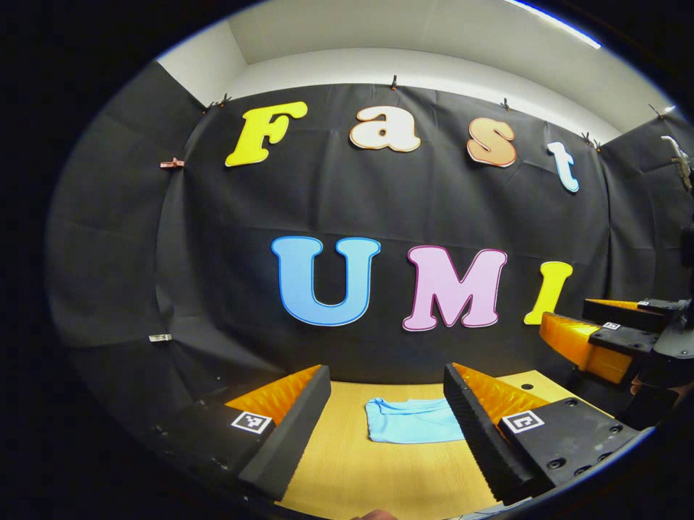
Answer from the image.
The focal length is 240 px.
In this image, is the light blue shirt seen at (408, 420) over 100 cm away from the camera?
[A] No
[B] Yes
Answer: [A] No
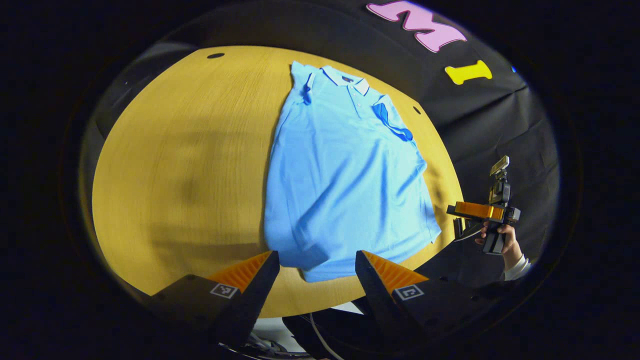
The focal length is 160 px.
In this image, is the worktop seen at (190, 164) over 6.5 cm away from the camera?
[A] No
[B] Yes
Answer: [B] Yes
